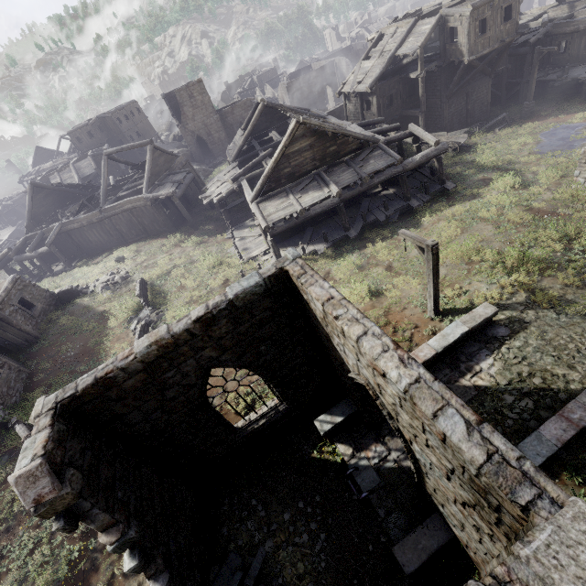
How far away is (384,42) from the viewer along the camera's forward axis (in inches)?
1016

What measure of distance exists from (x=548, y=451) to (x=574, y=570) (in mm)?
5398

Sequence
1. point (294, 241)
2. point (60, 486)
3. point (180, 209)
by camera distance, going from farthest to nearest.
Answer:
point (180, 209)
point (294, 241)
point (60, 486)

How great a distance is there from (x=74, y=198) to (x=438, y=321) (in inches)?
1529

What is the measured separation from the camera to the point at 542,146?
19.5 m

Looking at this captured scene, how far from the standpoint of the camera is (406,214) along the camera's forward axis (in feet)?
59.8

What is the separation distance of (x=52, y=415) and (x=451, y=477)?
22.0ft

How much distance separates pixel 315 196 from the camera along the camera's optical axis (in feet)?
55.4

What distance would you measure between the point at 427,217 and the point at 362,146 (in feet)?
19.3

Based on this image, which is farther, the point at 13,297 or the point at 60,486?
the point at 13,297

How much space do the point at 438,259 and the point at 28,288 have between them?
863 inches

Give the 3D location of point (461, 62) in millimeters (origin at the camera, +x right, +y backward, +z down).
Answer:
(13865, -24047, -18899)

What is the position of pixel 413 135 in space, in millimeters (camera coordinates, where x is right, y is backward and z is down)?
(7557, -18391, -9914)

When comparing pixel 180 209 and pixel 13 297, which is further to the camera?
pixel 180 209

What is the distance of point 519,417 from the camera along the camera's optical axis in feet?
23.6

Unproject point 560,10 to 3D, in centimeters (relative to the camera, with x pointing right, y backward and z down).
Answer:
(2605, -2850, -2748)

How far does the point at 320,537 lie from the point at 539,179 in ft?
65.2

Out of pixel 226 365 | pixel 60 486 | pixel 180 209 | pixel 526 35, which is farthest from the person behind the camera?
pixel 526 35

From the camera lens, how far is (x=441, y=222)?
51.6 ft

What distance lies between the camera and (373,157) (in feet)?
57.6

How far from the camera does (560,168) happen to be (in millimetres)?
16688

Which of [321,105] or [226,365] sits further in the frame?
[321,105]

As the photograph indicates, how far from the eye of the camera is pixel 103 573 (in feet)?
25.7
